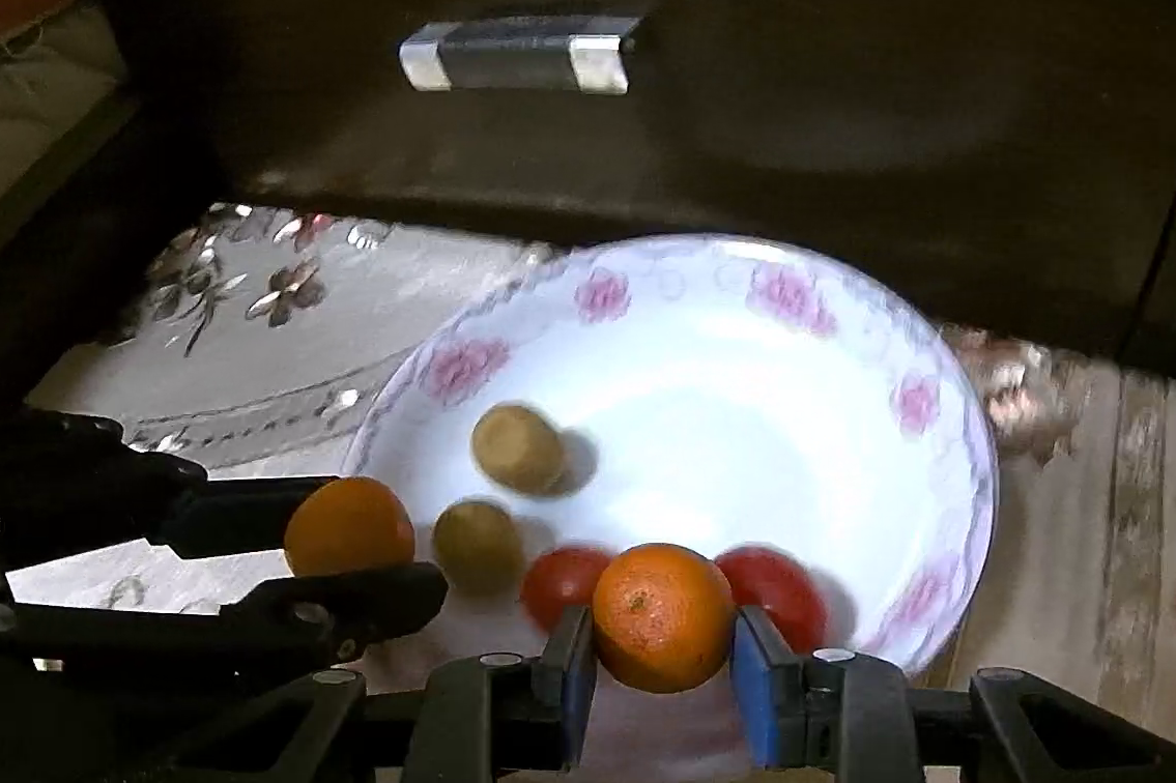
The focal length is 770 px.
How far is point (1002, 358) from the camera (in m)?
0.238
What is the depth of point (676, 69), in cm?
23.1
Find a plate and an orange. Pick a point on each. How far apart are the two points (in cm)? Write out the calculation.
Plate: pixel (734, 389), depth ≈ 24.0 cm
Orange: pixel (659, 600), depth ≈ 12.9 cm
Gap across the image ≈ 4.8 cm
Depth gap = 24.0 - 12.9 = 11.1 cm
Straight-line distance = sqrt(gap across the image^2 + depth gap^2) = sqrt(4.8^2 + 11.1^2) = 12.1 cm
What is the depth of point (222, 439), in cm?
26.7
